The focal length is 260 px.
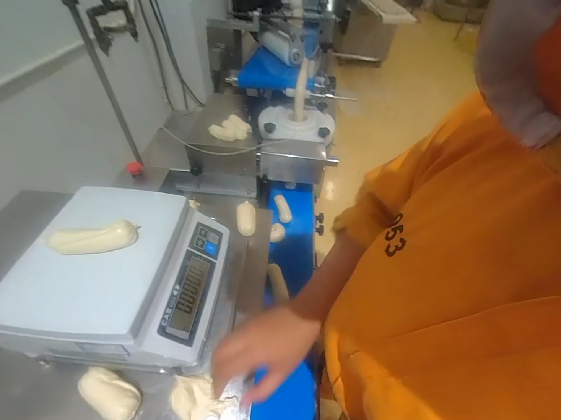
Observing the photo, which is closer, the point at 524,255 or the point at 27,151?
the point at 524,255

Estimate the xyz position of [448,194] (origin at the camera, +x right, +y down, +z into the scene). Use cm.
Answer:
(14.4, -1.3, 22.0)

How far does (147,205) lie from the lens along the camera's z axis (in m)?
0.415

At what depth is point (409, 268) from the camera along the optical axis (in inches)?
8.38

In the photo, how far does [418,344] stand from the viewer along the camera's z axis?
186 mm

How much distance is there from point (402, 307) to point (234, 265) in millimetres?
378

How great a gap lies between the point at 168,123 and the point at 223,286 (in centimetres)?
88.0

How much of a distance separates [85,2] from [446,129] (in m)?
0.666

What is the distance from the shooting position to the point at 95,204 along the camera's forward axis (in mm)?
398

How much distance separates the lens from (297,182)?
87.7 centimetres

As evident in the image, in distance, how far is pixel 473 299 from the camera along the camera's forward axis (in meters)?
0.165

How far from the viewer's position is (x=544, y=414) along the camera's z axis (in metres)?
0.131

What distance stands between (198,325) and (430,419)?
322mm

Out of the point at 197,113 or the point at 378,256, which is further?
the point at 197,113

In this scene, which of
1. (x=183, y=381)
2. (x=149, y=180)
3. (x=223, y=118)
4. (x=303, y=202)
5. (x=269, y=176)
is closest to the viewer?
(x=183, y=381)

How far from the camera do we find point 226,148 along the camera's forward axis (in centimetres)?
79.4

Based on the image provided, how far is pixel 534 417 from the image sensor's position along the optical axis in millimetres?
134

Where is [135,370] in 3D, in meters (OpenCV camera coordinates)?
(-0.206, 0.228, 0.366)

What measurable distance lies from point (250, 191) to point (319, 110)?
0.403 metres

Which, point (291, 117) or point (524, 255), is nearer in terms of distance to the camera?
point (524, 255)

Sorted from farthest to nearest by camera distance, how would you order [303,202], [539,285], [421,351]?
[303,202], [421,351], [539,285]

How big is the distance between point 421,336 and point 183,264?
346 mm

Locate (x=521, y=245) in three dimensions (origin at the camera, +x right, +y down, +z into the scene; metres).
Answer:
(0.148, 0.022, 0.158)
